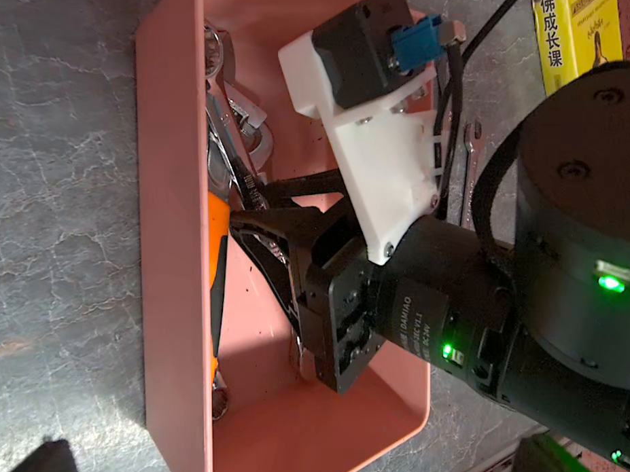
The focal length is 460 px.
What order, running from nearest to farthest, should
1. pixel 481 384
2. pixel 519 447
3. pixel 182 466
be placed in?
pixel 519 447 → pixel 481 384 → pixel 182 466

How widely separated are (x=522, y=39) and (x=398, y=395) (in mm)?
426

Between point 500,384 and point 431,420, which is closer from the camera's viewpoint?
point 500,384

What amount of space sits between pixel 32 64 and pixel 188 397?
0.523 feet

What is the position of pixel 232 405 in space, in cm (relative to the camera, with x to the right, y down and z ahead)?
(-5.2, 9.8, 29.1)

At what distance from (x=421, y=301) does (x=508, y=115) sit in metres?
0.399

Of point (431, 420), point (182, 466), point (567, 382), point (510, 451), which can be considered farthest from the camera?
point (510, 451)

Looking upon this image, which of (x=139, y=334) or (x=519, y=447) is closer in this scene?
(x=519, y=447)

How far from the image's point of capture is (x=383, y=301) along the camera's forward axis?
20.9 cm

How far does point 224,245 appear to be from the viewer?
255 mm

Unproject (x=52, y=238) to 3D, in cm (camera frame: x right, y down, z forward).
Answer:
(-12.8, 0.1, 21.7)

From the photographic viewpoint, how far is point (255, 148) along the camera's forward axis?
27.9cm

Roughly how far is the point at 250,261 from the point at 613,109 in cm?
20.9

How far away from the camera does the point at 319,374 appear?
0.222 metres

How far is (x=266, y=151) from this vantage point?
28.6 cm

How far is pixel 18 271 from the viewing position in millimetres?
209

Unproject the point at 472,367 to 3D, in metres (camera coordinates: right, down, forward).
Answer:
(0.061, 0.047, 0.187)

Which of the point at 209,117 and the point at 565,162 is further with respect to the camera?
the point at 209,117

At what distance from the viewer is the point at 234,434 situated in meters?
0.273

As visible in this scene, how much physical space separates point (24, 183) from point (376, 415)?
0.235m

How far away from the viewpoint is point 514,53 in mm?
519

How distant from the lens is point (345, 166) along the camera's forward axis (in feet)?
0.596

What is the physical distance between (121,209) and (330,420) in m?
0.173
